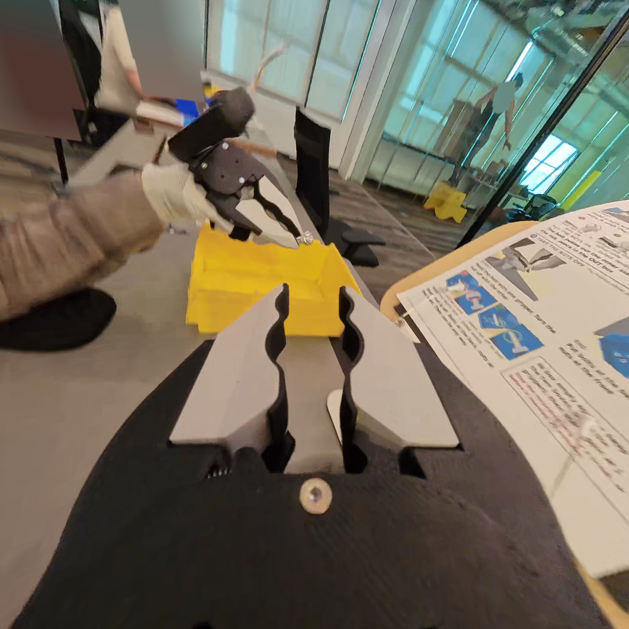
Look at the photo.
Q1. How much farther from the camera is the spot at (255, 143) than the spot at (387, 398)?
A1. From the viewpoint, the spot at (255, 143) is farther than the spot at (387, 398) by approximately 1576 mm.

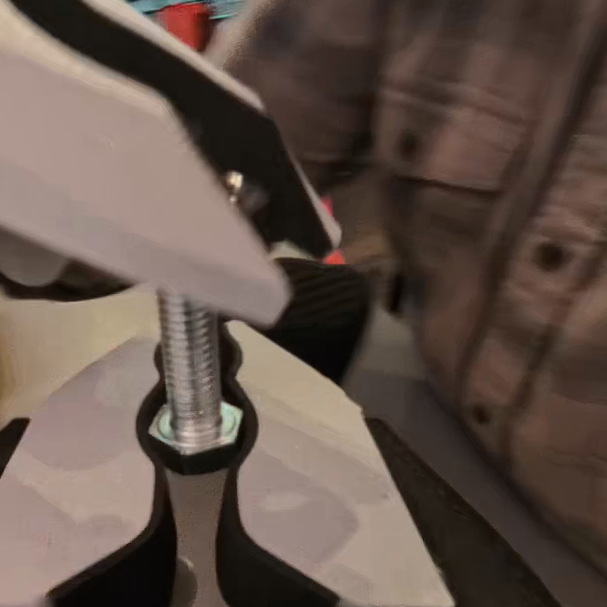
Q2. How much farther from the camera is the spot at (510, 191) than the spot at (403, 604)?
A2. From the viewpoint, the spot at (510, 191) is farther than the spot at (403, 604) by approximately 202 mm.

